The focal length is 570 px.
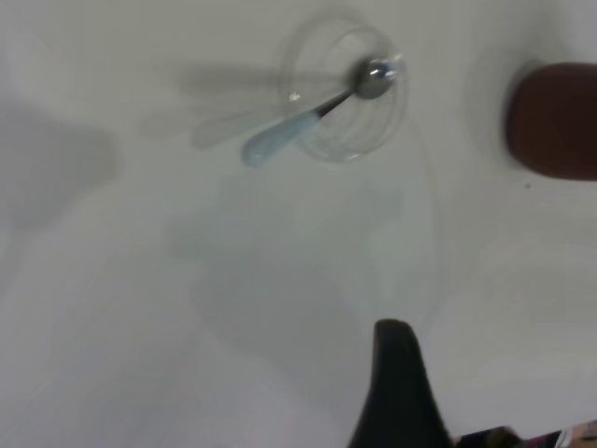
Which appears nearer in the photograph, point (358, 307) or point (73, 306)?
point (73, 306)

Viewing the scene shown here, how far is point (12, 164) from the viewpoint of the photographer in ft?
0.85

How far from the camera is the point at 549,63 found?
48.5 cm

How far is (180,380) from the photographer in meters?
0.34

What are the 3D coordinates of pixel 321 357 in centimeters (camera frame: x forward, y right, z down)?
(40.0, 1.1, 8.8)

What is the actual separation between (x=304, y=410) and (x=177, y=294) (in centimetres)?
13.9

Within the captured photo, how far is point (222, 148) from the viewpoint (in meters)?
0.32

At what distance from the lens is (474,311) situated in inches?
19.57

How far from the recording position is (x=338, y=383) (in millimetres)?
415

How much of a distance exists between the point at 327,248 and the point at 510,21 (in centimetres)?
23.2

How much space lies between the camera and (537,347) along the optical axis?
1.898ft

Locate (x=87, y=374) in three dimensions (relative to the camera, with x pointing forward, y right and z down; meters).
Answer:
(0.302, -0.114, 0.076)

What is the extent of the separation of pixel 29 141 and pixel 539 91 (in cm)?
35.5

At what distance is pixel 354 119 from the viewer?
1.215ft

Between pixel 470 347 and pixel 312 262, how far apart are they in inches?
8.21

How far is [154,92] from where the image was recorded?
291 millimetres

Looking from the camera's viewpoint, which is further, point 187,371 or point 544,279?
point 544,279

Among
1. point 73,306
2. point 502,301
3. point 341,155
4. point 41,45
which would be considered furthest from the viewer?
point 502,301

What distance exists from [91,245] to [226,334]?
0.10 metres

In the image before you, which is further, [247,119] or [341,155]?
[341,155]

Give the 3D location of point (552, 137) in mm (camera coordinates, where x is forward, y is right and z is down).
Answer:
(426, 183, -69)

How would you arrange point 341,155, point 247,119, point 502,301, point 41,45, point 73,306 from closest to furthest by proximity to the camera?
point 41,45
point 73,306
point 247,119
point 341,155
point 502,301

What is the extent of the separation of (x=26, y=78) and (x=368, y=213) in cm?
22.6
